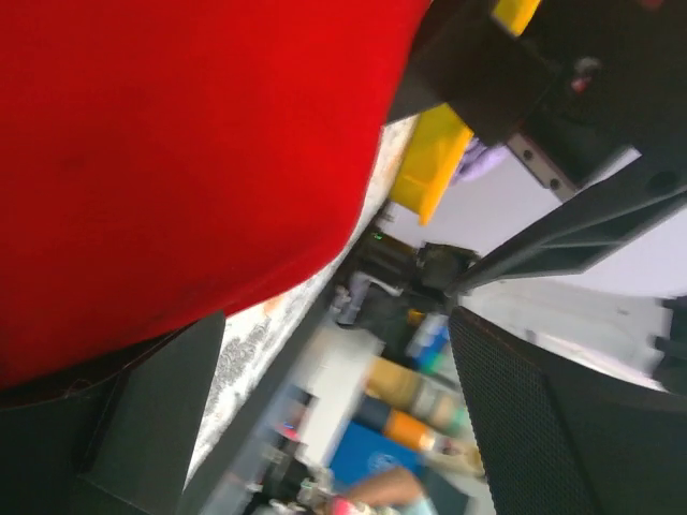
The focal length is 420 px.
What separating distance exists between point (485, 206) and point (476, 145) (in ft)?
0.84

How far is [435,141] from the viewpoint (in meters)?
0.49

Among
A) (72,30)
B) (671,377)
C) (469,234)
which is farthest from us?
(469,234)

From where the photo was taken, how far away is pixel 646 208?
0.16 meters

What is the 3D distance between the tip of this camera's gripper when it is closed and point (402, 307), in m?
0.41

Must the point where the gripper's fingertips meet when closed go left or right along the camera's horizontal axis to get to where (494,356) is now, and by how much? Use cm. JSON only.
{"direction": "right", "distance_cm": 4.1}

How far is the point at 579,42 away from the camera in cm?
17.7

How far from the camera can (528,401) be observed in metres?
0.09

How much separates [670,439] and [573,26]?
18.7cm

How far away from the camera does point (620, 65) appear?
162 millimetres

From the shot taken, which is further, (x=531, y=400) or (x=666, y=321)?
(x=666, y=321)

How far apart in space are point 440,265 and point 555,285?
0.417ft

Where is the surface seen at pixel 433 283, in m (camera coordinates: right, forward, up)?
(0.117, 0.504, -0.027)

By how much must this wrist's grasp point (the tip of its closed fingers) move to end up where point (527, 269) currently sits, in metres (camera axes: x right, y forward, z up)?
(0.084, 0.030, 0.014)

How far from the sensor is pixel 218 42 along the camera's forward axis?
8.9 cm

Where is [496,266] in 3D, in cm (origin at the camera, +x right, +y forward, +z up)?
(6.4, 16.7, -0.2)

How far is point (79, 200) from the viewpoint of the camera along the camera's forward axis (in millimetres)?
77

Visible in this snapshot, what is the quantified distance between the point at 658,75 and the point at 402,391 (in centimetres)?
239.8

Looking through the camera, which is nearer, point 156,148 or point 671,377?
point 156,148

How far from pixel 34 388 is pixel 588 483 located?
9.3cm

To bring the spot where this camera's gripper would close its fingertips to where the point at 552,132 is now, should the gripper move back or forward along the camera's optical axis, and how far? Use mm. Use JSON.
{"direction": "forward", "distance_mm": 53}

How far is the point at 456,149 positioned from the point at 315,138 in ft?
1.25

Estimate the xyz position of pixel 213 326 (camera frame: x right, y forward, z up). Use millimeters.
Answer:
(-41, 141, -22)

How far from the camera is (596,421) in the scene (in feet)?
0.21

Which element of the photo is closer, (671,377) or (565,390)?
(565,390)

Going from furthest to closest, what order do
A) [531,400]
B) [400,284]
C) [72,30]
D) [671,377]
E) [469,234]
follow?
[469,234] → [400,284] → [671,377] → [531,400] → [72,30]

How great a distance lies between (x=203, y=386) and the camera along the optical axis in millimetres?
133
